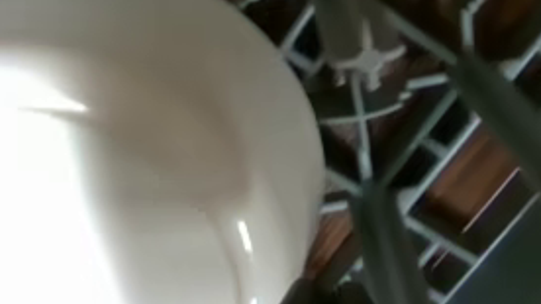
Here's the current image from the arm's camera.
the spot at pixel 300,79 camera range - 19 cm
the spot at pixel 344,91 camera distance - 19 cm
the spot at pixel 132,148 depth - 11 cm
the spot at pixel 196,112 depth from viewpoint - 12 cm
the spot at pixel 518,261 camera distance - 21 cm
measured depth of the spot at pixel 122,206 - 12 cm
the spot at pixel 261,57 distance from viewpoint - 14 cm
